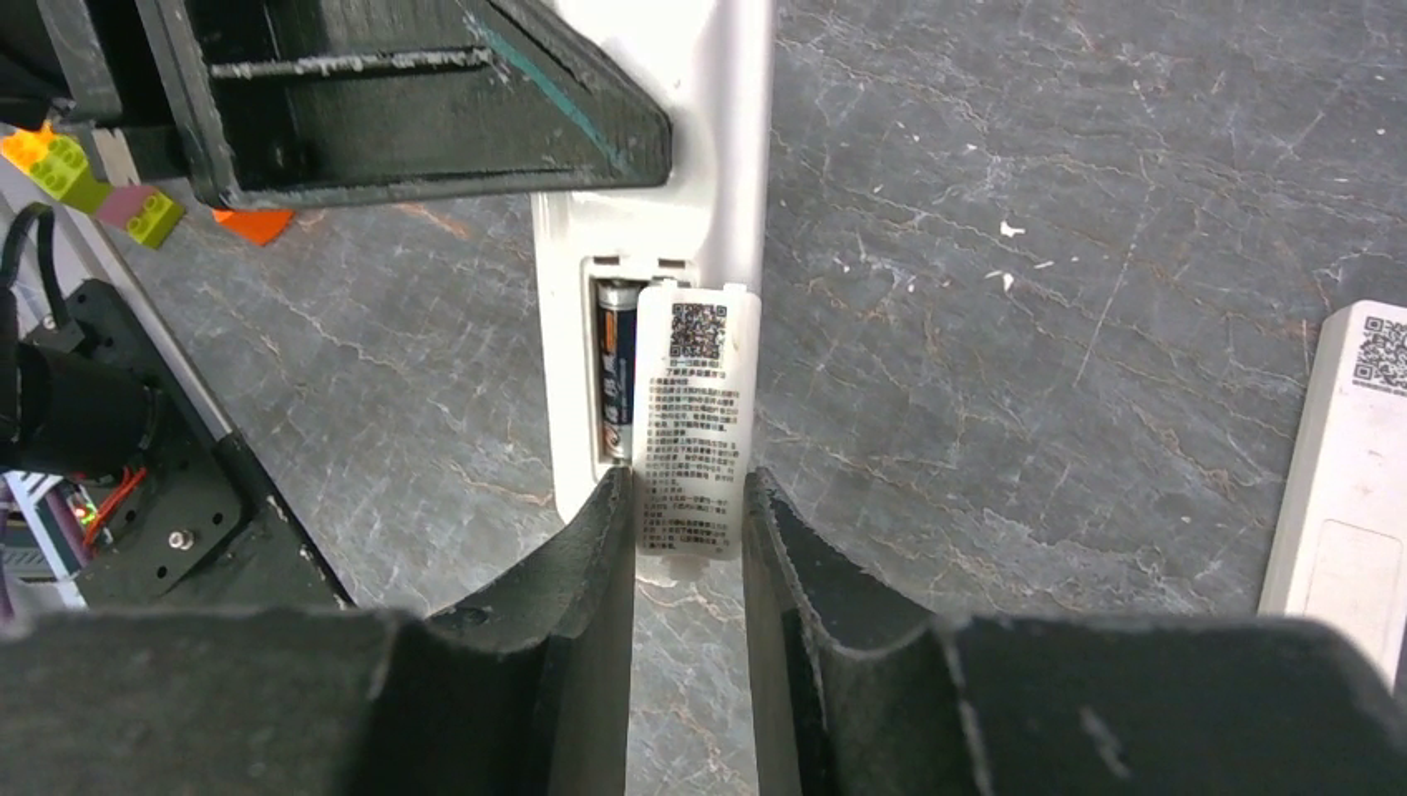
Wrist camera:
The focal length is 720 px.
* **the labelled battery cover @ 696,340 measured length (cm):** 5
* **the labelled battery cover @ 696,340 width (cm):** 2
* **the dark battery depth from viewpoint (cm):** 15
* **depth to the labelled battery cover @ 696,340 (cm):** 14
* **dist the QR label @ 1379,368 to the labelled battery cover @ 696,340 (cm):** 28
